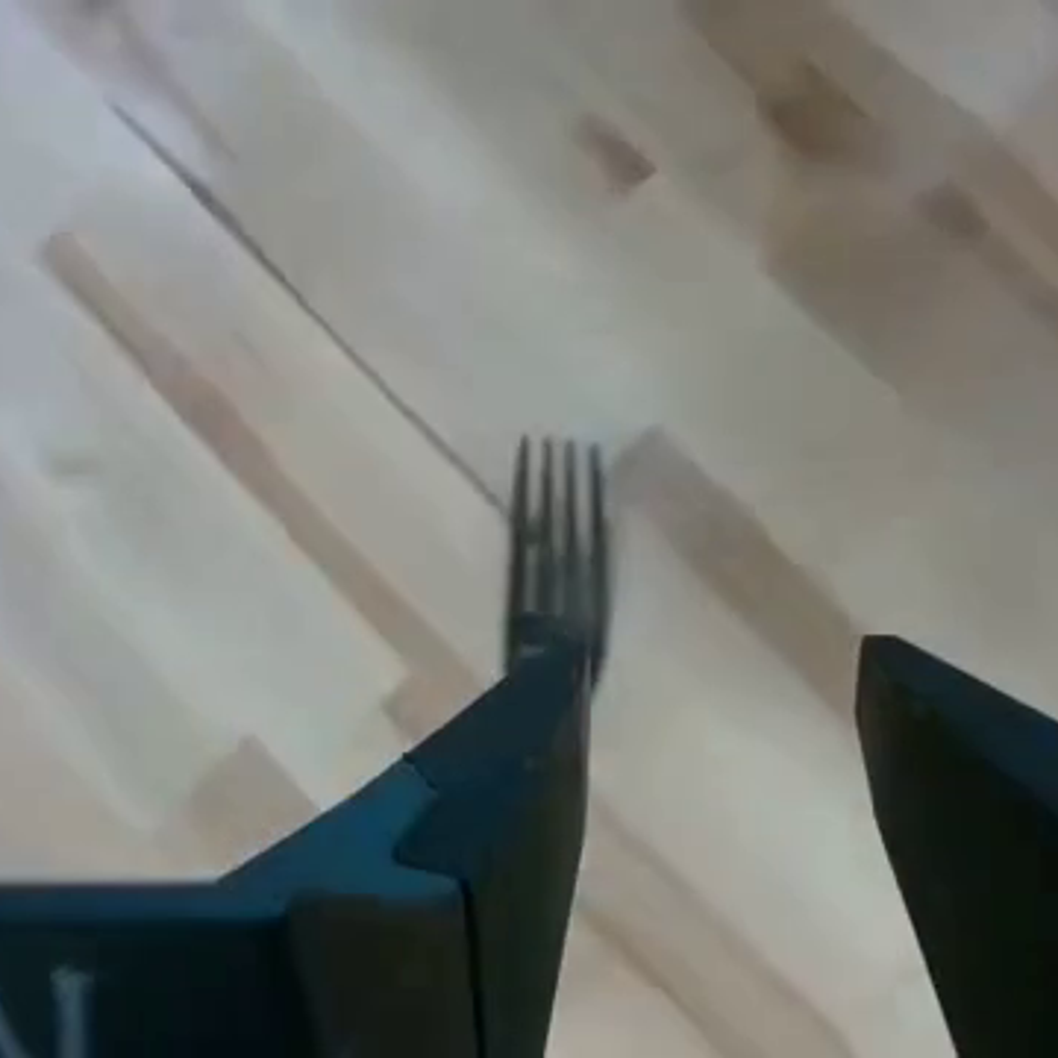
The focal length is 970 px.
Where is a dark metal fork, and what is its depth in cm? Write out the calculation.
Position in the image: (559, 504)
Opposite edges: (509, 562), (609, 562)
Size in pixels = 609 - 509 = 100 px
Real size ≈ 2.5 cm
Distance = focal length · real size / size in pixels = 970 · 2.5 / 100 = 24.2 cm
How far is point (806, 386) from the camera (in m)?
0.23
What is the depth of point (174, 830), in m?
0.25
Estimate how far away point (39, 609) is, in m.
0.26
